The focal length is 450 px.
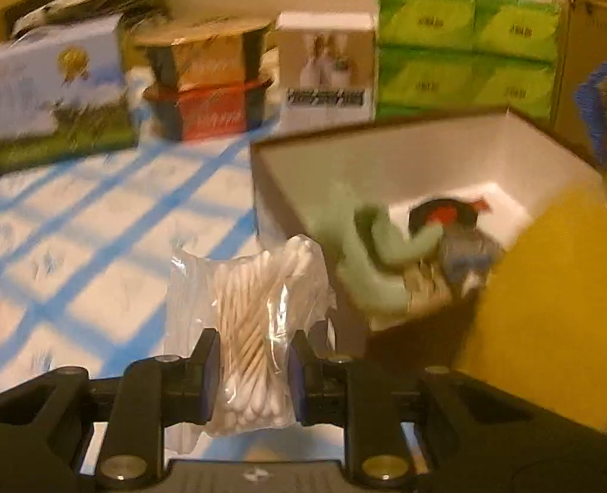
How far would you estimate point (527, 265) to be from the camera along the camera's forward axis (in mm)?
142

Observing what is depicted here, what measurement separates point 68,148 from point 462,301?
621 mm

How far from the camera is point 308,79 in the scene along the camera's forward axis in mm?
592

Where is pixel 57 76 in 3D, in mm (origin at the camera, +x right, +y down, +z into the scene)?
(-356, -251, 549)

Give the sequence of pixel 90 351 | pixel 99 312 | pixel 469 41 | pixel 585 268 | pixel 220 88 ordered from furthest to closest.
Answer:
pixel 220 88, pixel 469 41, pixel 99 312, pixel 90 351, pixel 585 268

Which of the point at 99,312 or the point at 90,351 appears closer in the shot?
the point at 90,351

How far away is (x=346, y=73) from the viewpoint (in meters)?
0.58

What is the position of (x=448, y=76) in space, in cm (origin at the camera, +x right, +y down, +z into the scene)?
(19.7, -22.3, 54.5)

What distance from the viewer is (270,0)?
3.760ft

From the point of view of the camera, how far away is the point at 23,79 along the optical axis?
0.53m

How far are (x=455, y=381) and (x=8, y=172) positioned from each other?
2.428 ft

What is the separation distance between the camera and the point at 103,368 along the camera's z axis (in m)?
0.34

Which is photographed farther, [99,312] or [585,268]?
[99,312]

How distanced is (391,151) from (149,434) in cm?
44.9

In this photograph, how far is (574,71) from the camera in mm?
497

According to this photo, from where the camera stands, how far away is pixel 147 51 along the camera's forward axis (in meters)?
0.58

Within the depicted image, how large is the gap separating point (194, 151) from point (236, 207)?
176 millimetres

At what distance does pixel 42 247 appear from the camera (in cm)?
46.6

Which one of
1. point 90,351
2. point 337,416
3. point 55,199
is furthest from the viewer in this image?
point 55,199

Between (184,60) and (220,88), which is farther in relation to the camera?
(220,88)

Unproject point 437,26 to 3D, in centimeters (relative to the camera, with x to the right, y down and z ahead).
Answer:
(18.0, -28.0, 50.8)

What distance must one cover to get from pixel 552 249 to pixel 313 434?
233 mm

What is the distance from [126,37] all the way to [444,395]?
27.45 inches
